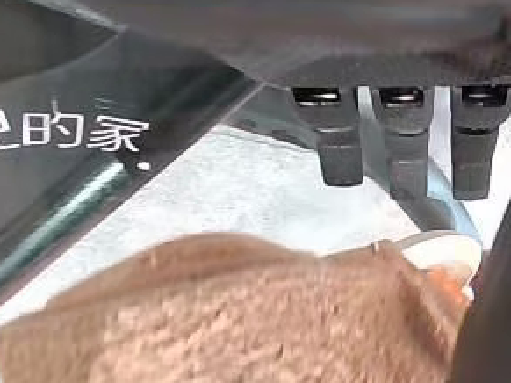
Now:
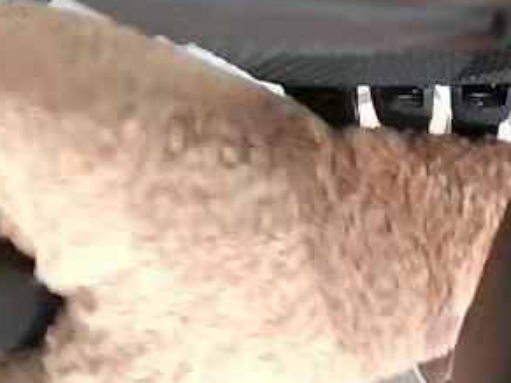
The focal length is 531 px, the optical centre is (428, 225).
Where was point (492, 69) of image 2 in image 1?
on the gripper
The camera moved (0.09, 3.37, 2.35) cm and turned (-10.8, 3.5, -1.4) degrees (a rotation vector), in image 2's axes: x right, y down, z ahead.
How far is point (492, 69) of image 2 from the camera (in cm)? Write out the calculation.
In image 1: it moves with the camera, so can't triangulate
Depth ≈ 8.0 cm
